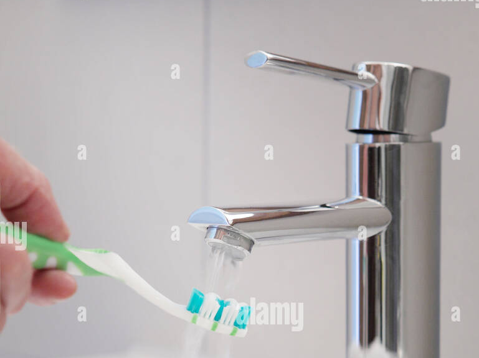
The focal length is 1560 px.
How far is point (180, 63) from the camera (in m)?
0.960
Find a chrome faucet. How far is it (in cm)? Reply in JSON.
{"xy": [373, 237], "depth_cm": 75.0}
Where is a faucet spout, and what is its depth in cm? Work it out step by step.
Pixel: (292, 222)
Opposite edges: (188, 222), (390, 217)
Size in the image = √((390 − 188)² + (222 − 217)²) = 202 px
Real size ≈ 9.2 cm
Distance = focal length × real size / size in the image = 1560 × 9.2 / 202 = 71.0 cm
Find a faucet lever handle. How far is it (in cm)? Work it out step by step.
Pixel: (313, 69)
Opposite edges: (245, 57), (377, 81)
Size in the image = √((377 − 245)² + (81 − 57)²) = 134 px
Real size ≈ 6.0 cm
Distance = focal length × real size / size in the image = 1560 × 6.0 / 134 = 69.9 cm
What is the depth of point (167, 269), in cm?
98.8
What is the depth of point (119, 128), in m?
1.006
